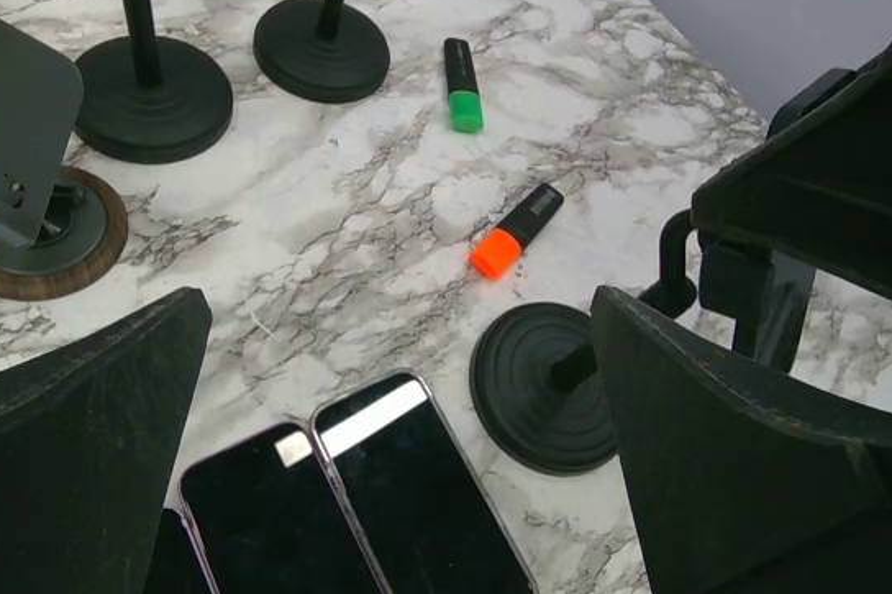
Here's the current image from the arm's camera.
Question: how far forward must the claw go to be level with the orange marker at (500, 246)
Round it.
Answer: 20cm

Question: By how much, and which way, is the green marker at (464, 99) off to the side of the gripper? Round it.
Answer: right 4cm

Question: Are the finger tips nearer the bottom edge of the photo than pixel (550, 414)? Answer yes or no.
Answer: no

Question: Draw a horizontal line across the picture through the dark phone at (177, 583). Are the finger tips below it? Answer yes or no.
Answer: no

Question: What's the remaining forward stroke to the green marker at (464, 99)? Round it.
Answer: 34cm

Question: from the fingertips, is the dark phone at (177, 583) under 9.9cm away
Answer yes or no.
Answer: no

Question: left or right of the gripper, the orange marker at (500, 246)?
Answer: right

